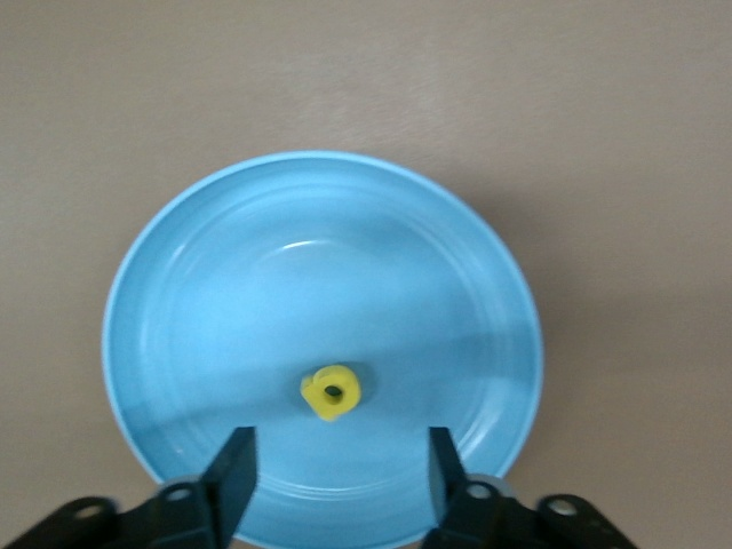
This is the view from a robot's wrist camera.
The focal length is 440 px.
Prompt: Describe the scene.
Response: A round blue plate sits on a plain beige-brown surface, with a small yellow piece that has a hole in it resting on the plate. Two black gripper fingers reach in from the bottom of the view.

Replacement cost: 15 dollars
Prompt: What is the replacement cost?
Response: The replacement cost is 15 dollars.

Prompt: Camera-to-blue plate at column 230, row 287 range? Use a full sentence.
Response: The image puts the blue plate at column 230, row 287 at a depth of 21cm.

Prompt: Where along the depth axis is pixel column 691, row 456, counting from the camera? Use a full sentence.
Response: From where the picture was taken, pixel column 691, row 456 is about 23cm away.

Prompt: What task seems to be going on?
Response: The gripper seems to be picking up a small yellow piece from a blue plate or placing it there.

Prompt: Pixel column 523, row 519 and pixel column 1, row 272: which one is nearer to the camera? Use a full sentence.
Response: In this photo, of pixel column 523, row 519 and pixel column 1, row 272, the one closer to the camera is pixel column 523, row 519.

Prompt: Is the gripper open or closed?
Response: The gripper is open, with a wide gap between its two fingers.

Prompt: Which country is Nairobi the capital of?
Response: Kenya

